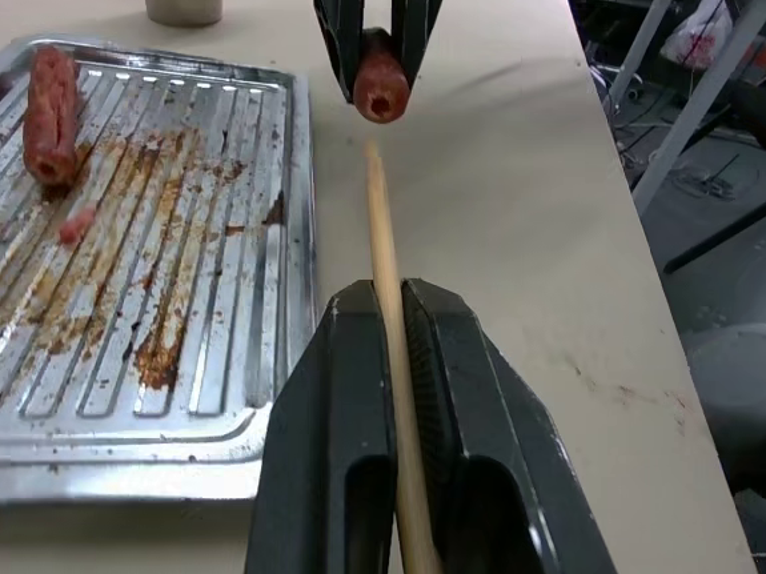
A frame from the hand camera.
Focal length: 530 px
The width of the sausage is 0.016 m.
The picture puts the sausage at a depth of 0.152 m.
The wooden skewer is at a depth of 0.129 m.
